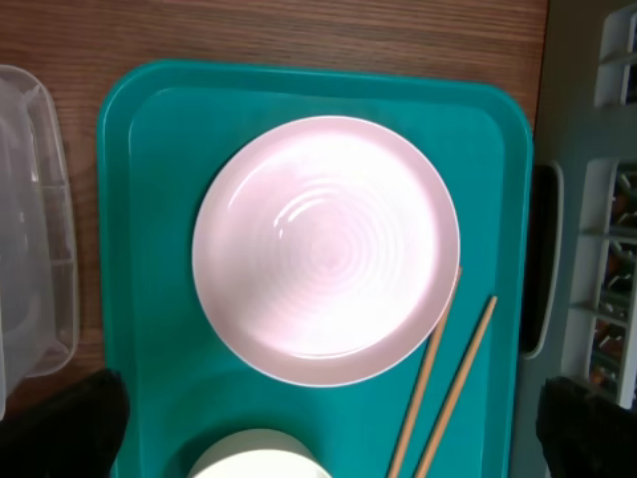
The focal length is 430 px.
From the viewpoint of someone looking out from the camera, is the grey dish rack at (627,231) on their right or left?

right

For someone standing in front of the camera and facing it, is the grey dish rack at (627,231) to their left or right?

left

